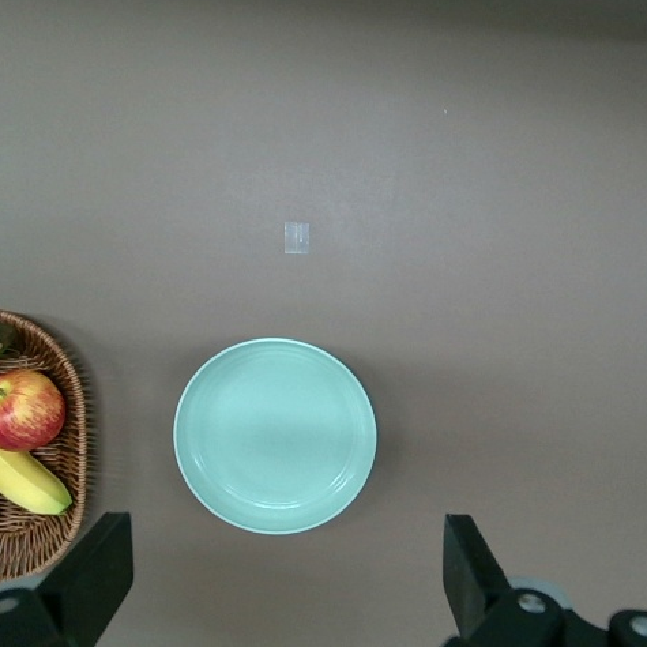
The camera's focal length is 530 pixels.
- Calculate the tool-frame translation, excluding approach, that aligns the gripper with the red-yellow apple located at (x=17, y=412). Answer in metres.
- 0.262 metres to the left and 0.040 metres down.
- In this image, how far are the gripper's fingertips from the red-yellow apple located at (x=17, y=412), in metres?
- 0.400 metres.
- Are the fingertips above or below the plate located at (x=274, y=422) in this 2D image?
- Below.
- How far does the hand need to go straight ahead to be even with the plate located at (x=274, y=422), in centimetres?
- 36.2 centimetres.
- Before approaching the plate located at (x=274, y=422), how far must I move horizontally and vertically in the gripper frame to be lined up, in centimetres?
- 3.9 centimetres to the left and 6.7 centimetres down.
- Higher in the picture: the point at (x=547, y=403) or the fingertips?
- The point at (x=547, y=403).
